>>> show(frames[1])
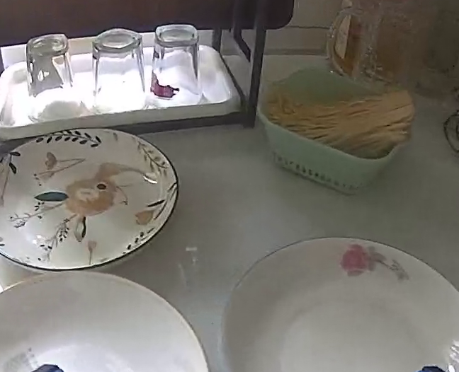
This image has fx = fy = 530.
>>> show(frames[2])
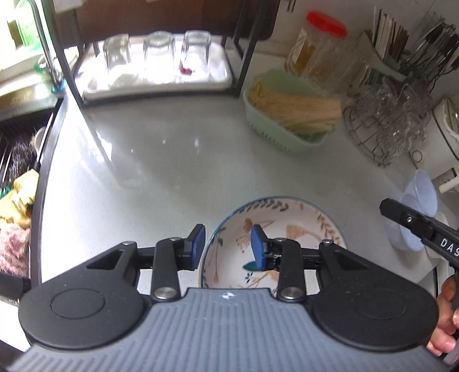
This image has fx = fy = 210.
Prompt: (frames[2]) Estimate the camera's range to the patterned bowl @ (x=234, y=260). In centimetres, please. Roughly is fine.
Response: 23 cm

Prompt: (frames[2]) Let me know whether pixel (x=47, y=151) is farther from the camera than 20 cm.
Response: yes

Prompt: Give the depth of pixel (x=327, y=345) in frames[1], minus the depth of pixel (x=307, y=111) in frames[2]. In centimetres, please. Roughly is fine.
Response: 9 cm

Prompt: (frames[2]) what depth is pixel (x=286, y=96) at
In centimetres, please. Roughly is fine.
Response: 31 cm

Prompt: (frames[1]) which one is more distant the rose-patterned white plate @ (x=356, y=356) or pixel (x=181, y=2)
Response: pixel (x=181, y=2)

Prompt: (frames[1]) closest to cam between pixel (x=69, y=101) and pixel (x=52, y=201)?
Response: pixel (x=52, y=201)

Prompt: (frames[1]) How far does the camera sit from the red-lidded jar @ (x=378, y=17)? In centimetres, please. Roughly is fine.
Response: 55 cm

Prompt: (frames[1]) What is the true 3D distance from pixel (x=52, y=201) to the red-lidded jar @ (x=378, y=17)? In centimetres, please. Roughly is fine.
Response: 39 cm

